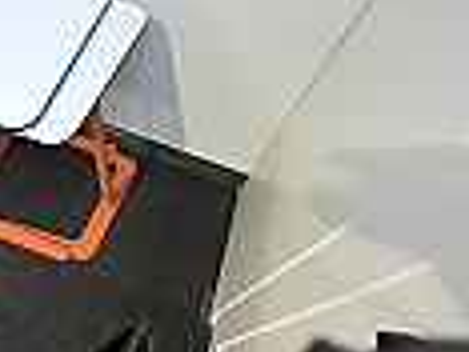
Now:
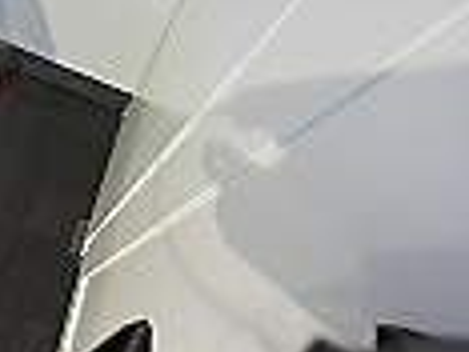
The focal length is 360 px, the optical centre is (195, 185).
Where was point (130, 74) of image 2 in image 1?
[248, 157]
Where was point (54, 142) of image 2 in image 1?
[183, 218]
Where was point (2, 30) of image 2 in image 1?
[145, 129]
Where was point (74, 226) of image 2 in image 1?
[202, 296]
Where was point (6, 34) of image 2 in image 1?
[146, 131]
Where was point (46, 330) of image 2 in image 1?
out of view
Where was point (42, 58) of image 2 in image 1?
[175, 149]
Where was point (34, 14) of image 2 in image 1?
[173, 116]
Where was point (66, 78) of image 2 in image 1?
[191, 163]
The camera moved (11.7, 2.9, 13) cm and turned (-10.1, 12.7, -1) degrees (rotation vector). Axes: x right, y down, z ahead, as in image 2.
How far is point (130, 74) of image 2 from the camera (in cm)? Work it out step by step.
Match in image 1: (248, 157)
Lens distortion: small
Corrected for the turn = (248, 157) rotated by (10.1, -12.7, 1) degrees = (169, 92)
Shift in x = 169 - 130 = 39 px
Pixels from centre = 169 - 195 = -26 px
Depth = (focal length × move right - pixels from centre × move ahead) / shift = (360 × 11.7 - (-26) × 13) / 39 = (4212 - (-338)) / 39 = 4550 / 39 = 116.7 cm
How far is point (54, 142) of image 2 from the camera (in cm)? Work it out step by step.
Match in image 1: (183, 218)
Lens distortion: small
Corrected for the turn = (183, 218) rotated by (10.1, -12.7, 1) degrees = (101, 153)
Shift in x = 101 - 54 = 47 px
Pixels from centre = 101 - 195 = -94 px
Depth = (focal length × move right - pixels from centre × move ahead) / shift = (360 × 11.7 - (-94) × 13) / 47 = (4212 - (-1222)) / 47 = 5434 / 47 = 115.6 cm
